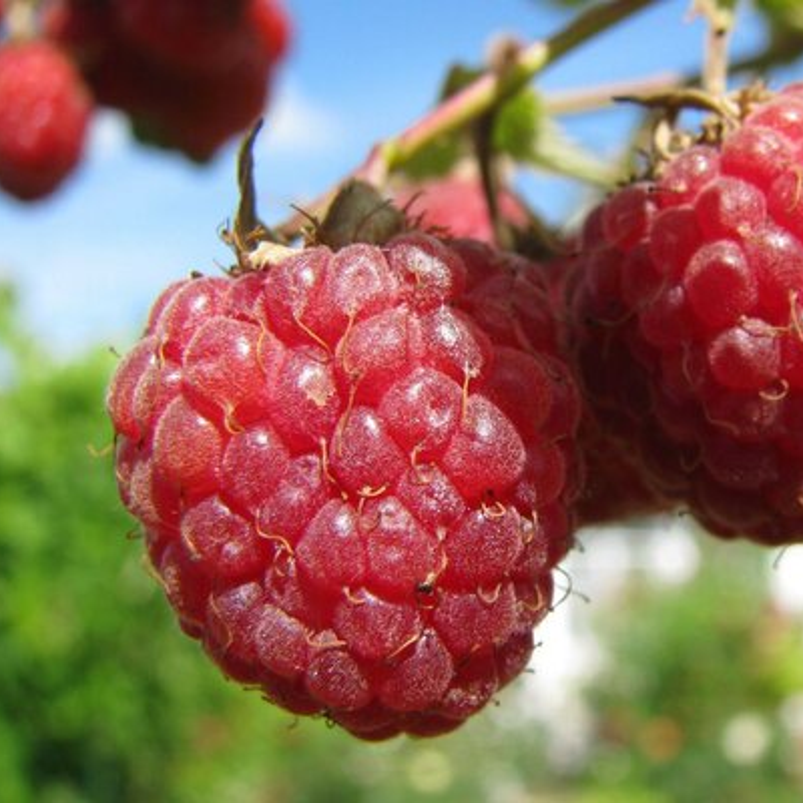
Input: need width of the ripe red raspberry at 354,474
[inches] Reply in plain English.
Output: A gripper closing on the ripe red raspberry at 354,474 needs an opening of about 0.9 inches.
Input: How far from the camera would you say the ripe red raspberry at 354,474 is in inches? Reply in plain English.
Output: Relative to the camera, the ripe red raspberry at 354,474 sits at a depth of 3.6 inches.
